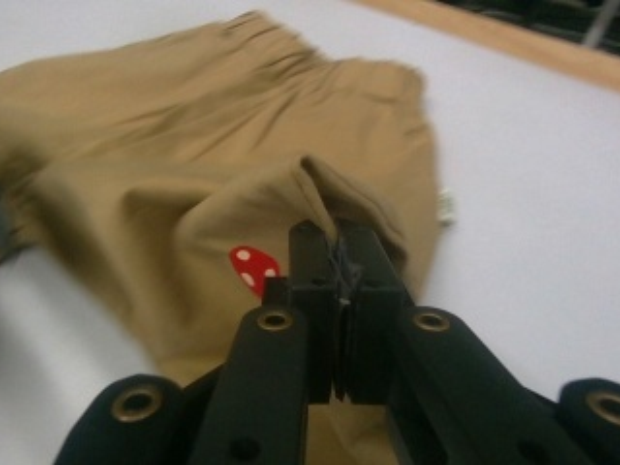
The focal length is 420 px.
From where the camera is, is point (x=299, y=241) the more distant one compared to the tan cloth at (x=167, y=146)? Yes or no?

no

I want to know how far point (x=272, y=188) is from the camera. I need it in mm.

107 millimetres

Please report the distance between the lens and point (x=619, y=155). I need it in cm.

26.6 centimetres

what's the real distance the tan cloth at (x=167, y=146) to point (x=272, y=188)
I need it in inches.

6.6 inches

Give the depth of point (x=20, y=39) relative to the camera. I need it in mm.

357 millimetres

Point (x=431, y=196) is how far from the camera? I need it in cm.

23.1 centimetres

